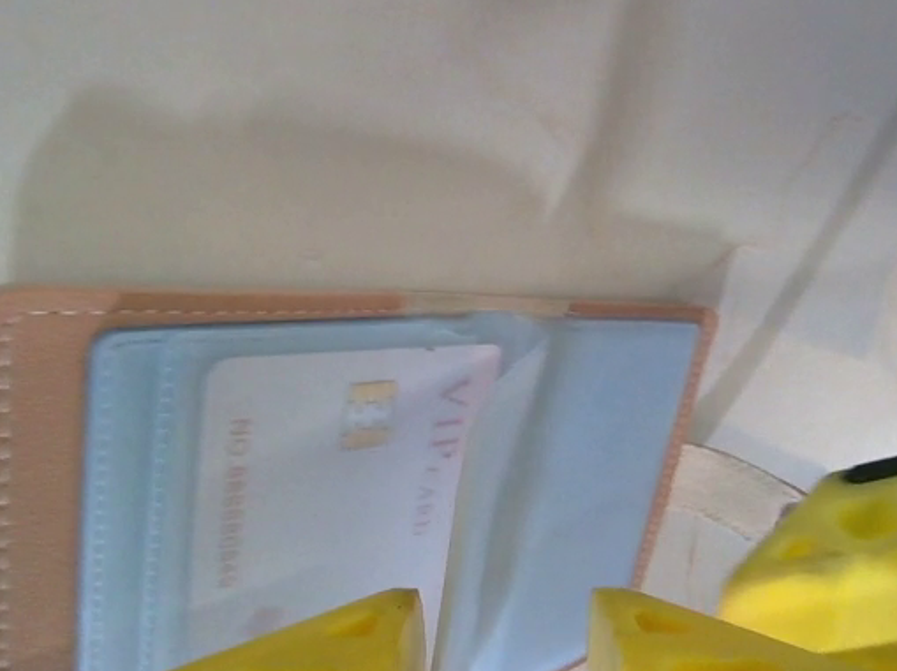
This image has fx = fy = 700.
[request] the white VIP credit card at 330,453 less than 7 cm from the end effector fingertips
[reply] yes
